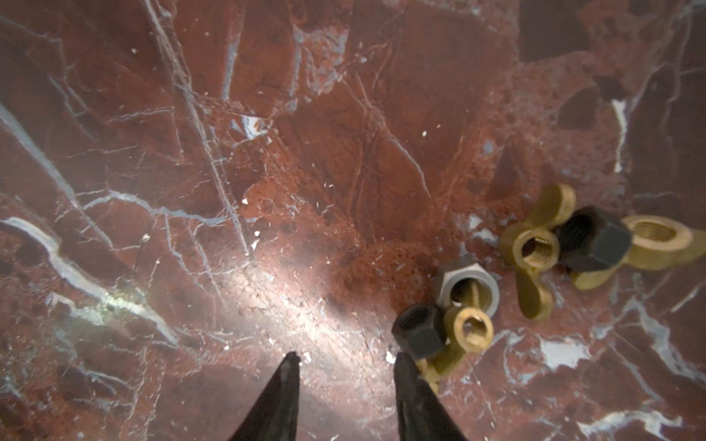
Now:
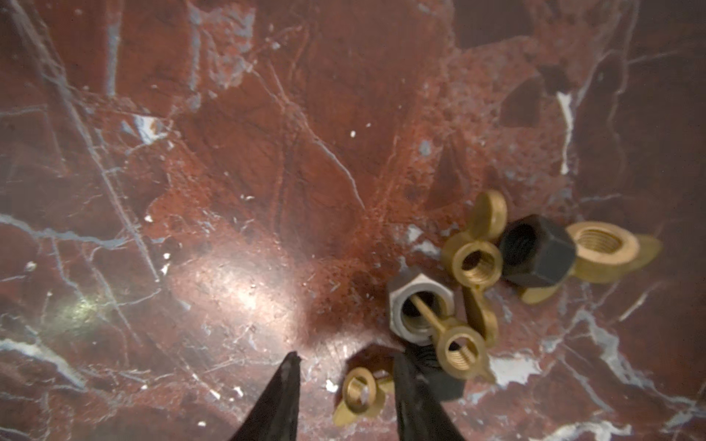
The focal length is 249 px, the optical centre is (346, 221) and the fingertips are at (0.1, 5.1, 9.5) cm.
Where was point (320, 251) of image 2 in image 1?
[389, 235]
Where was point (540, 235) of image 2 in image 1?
[598, 222]
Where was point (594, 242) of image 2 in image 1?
[647, 233]
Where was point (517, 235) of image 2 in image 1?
[573, 225]
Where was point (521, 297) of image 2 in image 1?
[575, 282]
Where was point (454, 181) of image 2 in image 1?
[513, 176]
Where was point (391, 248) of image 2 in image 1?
[453, 234]
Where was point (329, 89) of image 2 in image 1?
[406, 96]
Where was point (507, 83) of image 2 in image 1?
[566, 91]
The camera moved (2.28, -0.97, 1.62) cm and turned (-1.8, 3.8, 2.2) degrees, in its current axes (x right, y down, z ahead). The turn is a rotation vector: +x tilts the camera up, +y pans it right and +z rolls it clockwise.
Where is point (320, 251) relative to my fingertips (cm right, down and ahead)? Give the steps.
In image 1: (389, 235)
Lens distortion: small
With the camera's turn undone = (389, 235) rotated by (1.8, -3.8, -2.2) degrees = (372, 226)
Parallax in x = 372 - 320 = 52 px
Pixels from centre = 372 - 346 = 26 px
Depth = (focal length * move right - pixels from centre * move ahead) / parallax = (249 * 2.28 - 26 * 1.62) / 52 = (567.72 - 42.12) / 52 = 525.6 / 52 = 10.1 cm
Right of the camera = (x - centre x) * depth / focal length = (320 - 346) * 10.1 / 249 = -1.1 cm
Down from the camera = (y - centre y) * depth / focal length = (251 - 221) * 10.1 / 249 = 1.2 cm
Offset = (right, down, depth) - fingertips = (-1.1, 1.2, 10.1) - (0.1, 5.1, 9.5) = (-1.2, -3.9, 0.6) cm
Would closing now pinch that exact spot? no
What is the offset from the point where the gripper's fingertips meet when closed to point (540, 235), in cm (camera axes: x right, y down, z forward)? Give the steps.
In image 1: (598, 222)
Lens distortion: small
With the camera's turn undone = (598, 222) rotated by (1.8, -3.8, -2.2) degrees = (567, 206)
Parallax in y = 206 - 235 = -29 px
Pixels from centre = 206 - 221 = -15 px
Depth = (focal length * move down - pixels from centre * move ahead) / parallax = (249 * (-0.97) - (-15) * 1.62) / (-29) = (-241.53 - (-24.3)) / (-29) = -217.23 / (-29) = 7.5 cm
Right of the camera = (x - centre x) * depth / focal length = (540 - 346) * 7.5 / 249 = 5.8 cm
Down from the camera = (y - centre y) * depth / focal length = (235 - 221) * 7.5 / 249 = 0.4 cm
Offset = (right, down, depth) - fingertips = (5.8, 0.4, 7.5) - (0.1, 5.1, 9.5) = (5.7, -4.7, -2.0) cm
Would closing now pinch that exact spot? no
